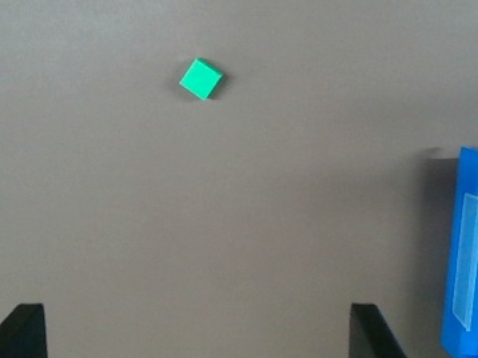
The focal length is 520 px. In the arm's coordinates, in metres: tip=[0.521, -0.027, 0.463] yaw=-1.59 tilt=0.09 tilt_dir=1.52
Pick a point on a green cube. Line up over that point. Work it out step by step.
Green cube: pixel (202, 78)
Going straight down, the gripper lands at: (256, 161)
Error right in the image ~ -0.056 m
Error up in the image ~ 0.098 m
Image right, in the arm's axes = (cos(yaw), sin(yaw)) = (cos(-1.59), sin(-1.59)) = (-0.019, -1.000)
Image up, in the arm's axes = (-sin(yaw), cos(yaw)) = (1.000, -0.019)
Move = error right * image right + error up * image up = -0.056 * (-0.019, -1.000) + 0.098 * (1.000, -0.019) = (0.099, 0.054) m
Goal = tip + move = (0.521, -0.027) + (0.099, 0.054) = (0.620, 0.027) m
Length of the move = sqrt(0.099**2 + 0.054**2) = 0.113 m
Lined up before moving (within 0.02 m)? 0.113 >= 0.02, so no
